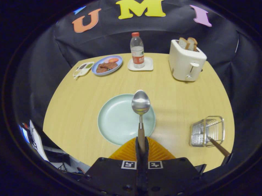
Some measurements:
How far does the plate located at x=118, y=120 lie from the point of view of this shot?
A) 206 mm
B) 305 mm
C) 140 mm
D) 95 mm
B
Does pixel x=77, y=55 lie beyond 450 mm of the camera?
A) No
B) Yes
B
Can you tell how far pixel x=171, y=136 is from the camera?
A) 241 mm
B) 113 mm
A
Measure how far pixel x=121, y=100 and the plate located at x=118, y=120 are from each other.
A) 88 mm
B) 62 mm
A
